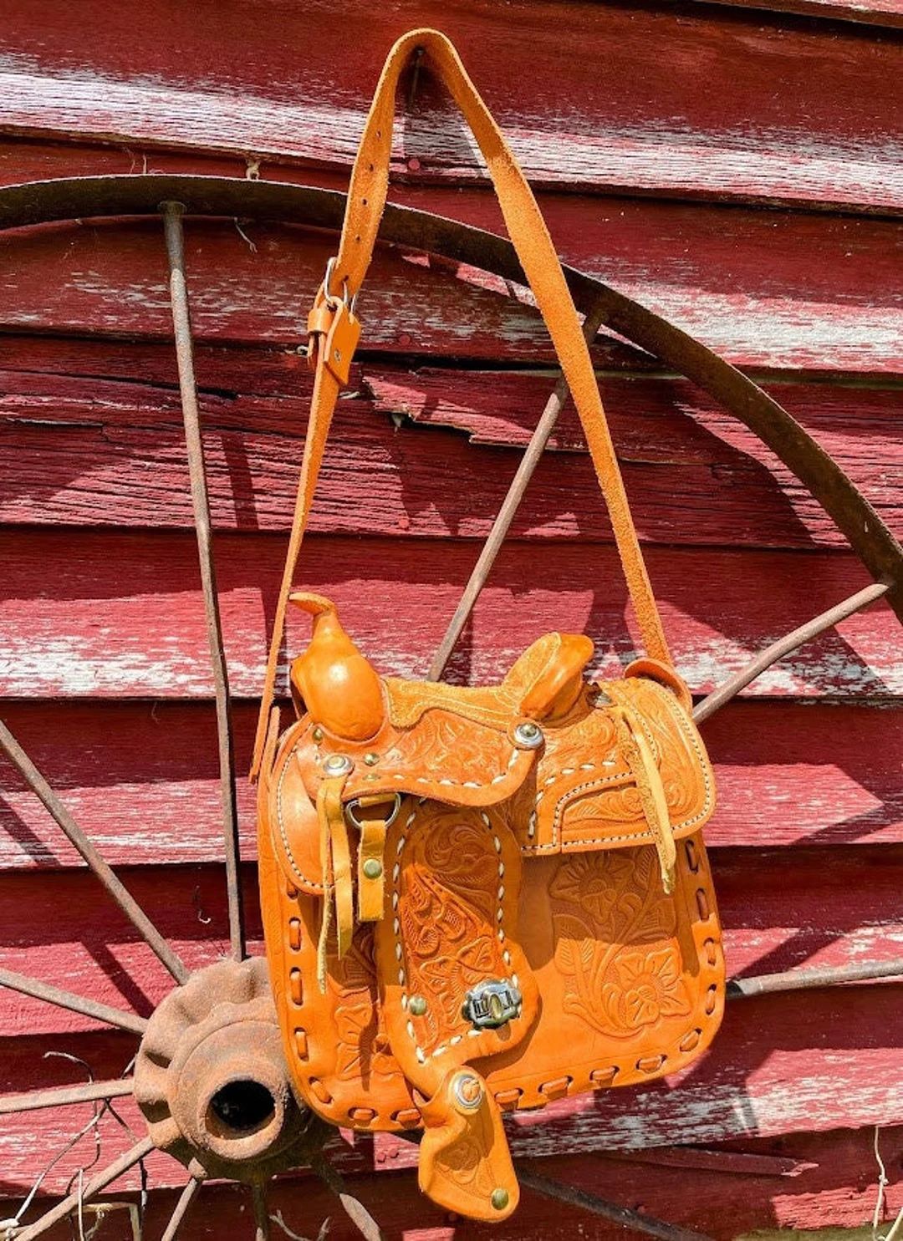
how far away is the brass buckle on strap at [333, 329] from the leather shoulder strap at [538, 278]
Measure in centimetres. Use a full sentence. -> Taking depth into account, the leather shoulder strap at [538, 278] and the brass buckle on strap at [333, 329] are 13.3 cm apart.
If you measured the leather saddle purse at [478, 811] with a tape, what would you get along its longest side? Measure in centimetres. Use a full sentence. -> The length of the leather saddle purse at [478, 811] is about 63.3 cm.
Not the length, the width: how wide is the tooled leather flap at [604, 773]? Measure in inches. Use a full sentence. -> Side to side, the width of the tooled leather flap at [604, 773] is about 4.5 in.
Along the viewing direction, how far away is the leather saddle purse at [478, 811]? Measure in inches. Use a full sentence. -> From the lens, the leather saddle purse at [478, 811] is about 33.2 in away.
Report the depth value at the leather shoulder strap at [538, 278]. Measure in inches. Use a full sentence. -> The leather shoulder strap at [538, 278] sits 37.3 in from the camera.
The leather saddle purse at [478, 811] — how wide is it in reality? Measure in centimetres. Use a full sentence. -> For the leather saddle purse at [478, 811], the width is 24.2 cm.
